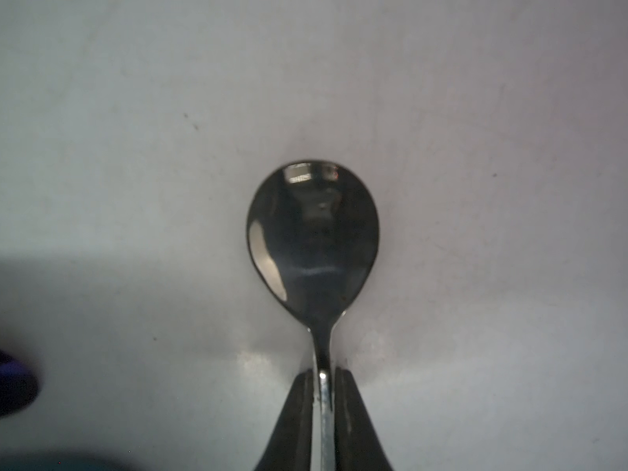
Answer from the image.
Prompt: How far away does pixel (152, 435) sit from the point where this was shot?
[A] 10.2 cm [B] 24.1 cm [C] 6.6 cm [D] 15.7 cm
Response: A

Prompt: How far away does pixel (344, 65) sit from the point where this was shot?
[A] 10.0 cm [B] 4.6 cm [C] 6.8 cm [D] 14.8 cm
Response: C

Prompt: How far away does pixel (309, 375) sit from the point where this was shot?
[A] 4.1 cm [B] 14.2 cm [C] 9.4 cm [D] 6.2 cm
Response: C

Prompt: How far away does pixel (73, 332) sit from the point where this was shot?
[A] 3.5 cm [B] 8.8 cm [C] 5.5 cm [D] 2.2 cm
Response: B

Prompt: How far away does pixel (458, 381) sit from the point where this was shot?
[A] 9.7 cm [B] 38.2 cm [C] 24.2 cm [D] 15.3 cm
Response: A

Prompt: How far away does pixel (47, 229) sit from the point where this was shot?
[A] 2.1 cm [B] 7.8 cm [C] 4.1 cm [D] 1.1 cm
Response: B

